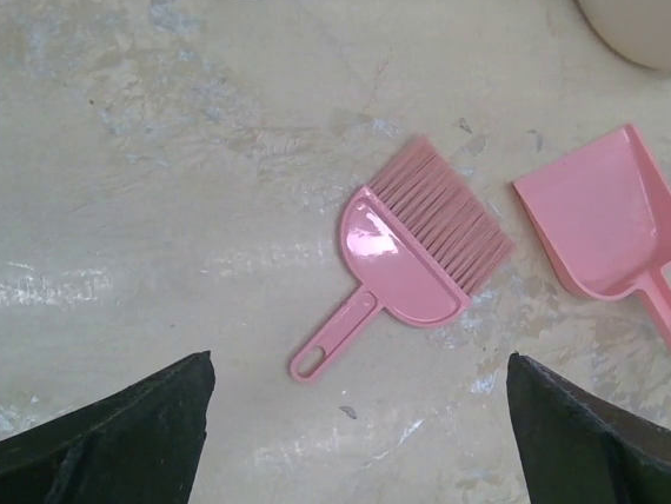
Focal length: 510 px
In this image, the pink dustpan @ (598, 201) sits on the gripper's right.
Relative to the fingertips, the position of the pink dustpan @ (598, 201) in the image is higher.
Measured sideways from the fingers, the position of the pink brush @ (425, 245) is 3.8cm to the right.
